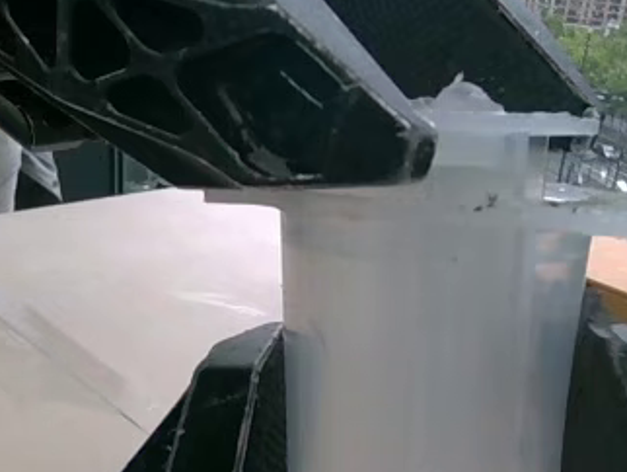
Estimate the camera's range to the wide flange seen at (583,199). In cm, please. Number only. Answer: 7.5
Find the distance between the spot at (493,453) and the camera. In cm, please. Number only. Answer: 8.1
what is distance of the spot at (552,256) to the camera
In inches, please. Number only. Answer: 3.0
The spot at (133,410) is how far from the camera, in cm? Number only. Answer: 38.3
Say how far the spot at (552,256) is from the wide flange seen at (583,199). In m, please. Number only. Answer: 0.006
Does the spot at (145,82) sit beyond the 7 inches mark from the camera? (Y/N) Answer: N
